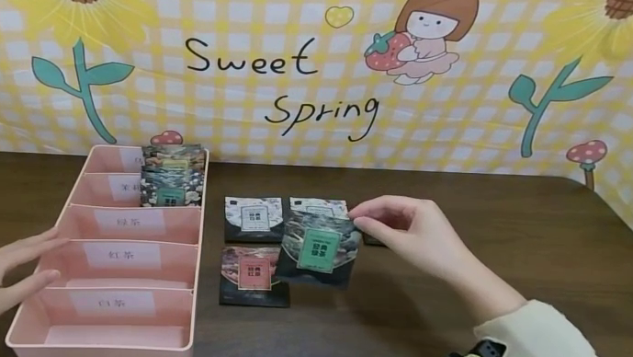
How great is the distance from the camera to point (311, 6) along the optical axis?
1.602 feet

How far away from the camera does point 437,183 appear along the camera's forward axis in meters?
0.78

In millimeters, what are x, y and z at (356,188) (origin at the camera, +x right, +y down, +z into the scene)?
(58, 17, 710)

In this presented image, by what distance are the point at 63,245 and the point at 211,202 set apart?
9.00 inches

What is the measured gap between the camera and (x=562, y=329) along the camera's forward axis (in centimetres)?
38.8

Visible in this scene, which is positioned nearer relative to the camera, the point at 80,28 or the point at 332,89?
the point at 80,28

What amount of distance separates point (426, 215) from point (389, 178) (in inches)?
12.77

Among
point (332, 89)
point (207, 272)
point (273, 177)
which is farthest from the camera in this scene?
point (273, 177)

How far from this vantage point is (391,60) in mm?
586

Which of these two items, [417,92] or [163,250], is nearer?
[163,250]

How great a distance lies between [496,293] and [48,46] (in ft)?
1.85

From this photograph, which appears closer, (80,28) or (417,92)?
(80,28)

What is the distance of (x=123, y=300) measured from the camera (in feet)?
1.36

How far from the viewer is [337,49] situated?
543 mm

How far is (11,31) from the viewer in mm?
475

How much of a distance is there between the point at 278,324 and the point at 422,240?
0.18 metres

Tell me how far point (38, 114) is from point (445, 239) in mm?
536

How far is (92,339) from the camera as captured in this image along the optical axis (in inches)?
16.74

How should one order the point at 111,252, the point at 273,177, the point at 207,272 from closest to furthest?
the point at 111,252 < the point at 207,272 < the point at 273,177

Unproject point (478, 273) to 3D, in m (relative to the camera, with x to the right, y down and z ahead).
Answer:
(0.136, 0.090, 0.423)

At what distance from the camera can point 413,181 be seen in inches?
30.79

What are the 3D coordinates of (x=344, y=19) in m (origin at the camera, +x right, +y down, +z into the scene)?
(0.031, -0.197, 0.510)

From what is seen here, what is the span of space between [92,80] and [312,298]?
41.3 cm
